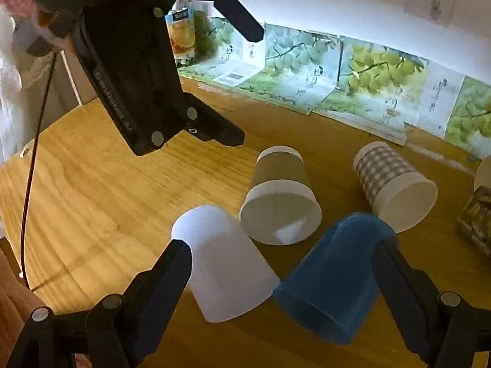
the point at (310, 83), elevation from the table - 0 centimetres
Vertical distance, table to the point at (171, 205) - 0 centimetres
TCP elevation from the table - 12 centimetres
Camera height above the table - 24 centimetres
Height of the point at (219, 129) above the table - 14 centimetres
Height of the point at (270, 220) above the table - 3 centimetres
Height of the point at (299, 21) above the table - 11 centimetres
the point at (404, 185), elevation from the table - 7 centimetres
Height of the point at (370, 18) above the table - 14 centimetres
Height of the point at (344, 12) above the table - 14 centimetres
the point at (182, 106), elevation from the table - 16 centimetres
